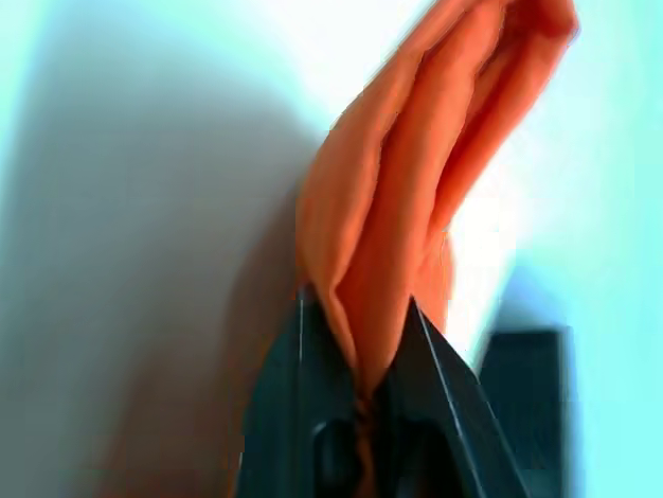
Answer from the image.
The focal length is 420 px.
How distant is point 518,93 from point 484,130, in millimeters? Approx. 11 mm.
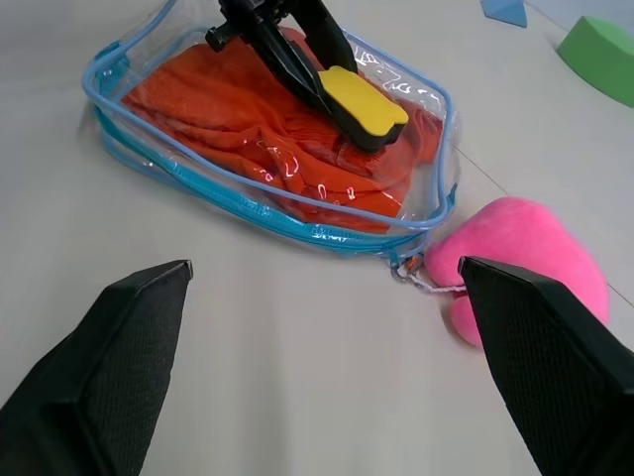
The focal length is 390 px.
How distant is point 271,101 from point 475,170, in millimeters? Approx. 190 mm.
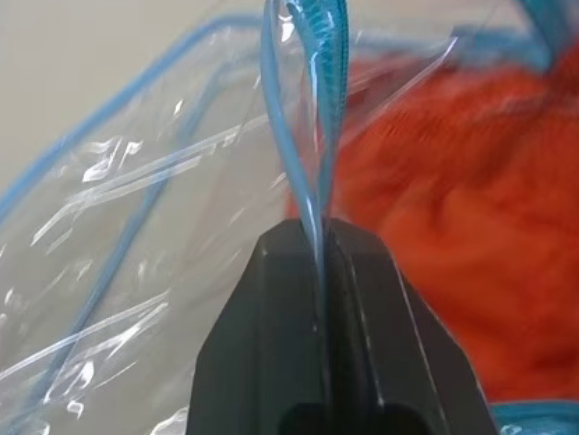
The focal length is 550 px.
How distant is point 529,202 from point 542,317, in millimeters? Approx. 37 mm.
